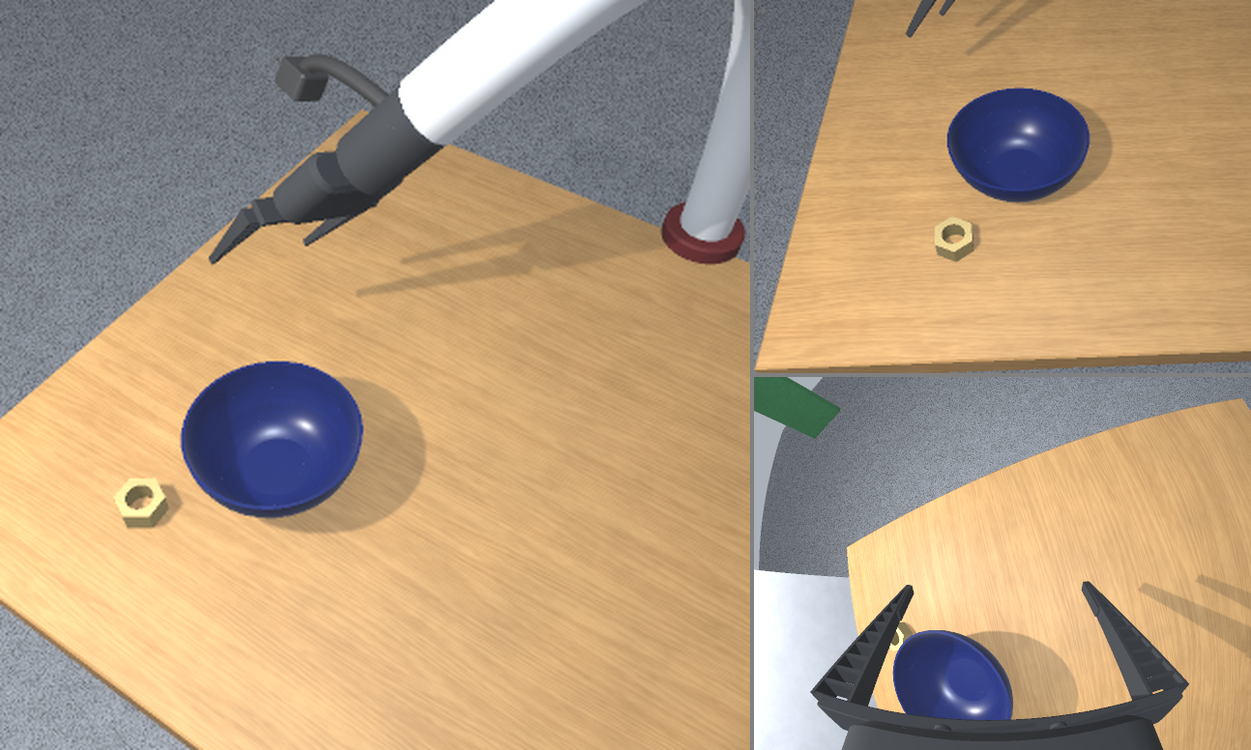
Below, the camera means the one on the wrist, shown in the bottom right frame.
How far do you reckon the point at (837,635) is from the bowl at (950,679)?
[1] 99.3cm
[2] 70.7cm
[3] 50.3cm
[3]
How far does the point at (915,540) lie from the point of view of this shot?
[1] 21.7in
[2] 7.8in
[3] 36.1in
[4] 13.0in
[4]
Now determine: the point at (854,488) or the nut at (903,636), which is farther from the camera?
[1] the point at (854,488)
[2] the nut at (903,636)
[1]
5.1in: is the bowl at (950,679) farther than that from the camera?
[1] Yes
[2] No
[1]
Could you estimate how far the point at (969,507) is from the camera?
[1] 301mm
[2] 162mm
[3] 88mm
[1]
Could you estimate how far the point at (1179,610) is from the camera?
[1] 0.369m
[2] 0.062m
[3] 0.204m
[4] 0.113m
[3]
